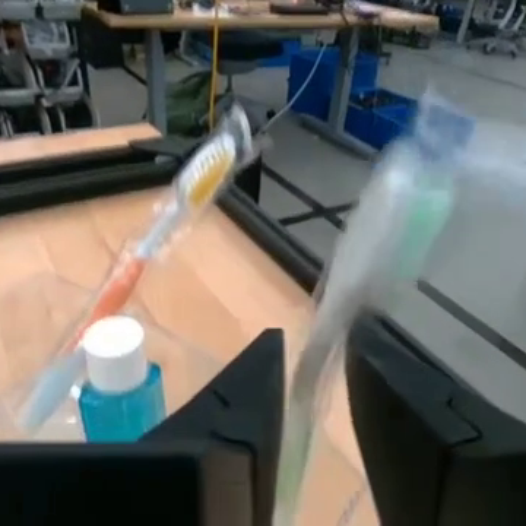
**Question:** Would it be wrong to say the white-capped blue tube is in the left half of the picture?
**Answer:** no

**Question:** If the robot was trying to centre the white-capped blue tube, did its aim overshoot to the left?
**Answer:** no

